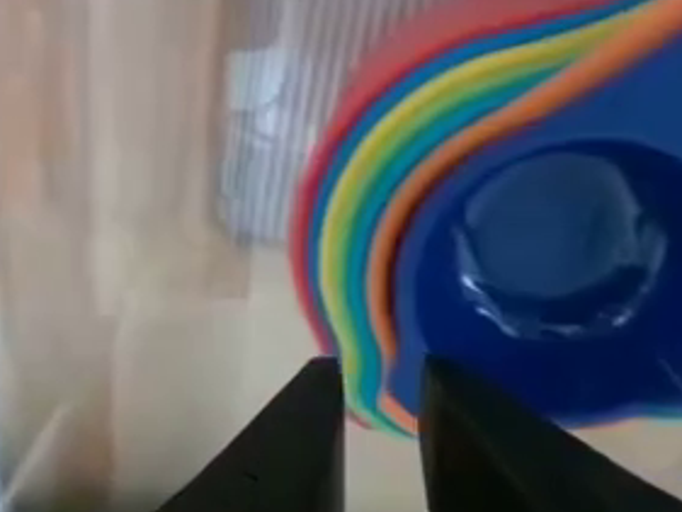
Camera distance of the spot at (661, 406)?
Roughly 129 mm
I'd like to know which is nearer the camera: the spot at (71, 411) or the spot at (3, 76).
The spot at (3, 76)
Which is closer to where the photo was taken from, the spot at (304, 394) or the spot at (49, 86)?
The spot at (304, 394)
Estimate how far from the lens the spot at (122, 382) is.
Roughly 236 mm
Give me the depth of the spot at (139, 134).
Roughly 198 mm
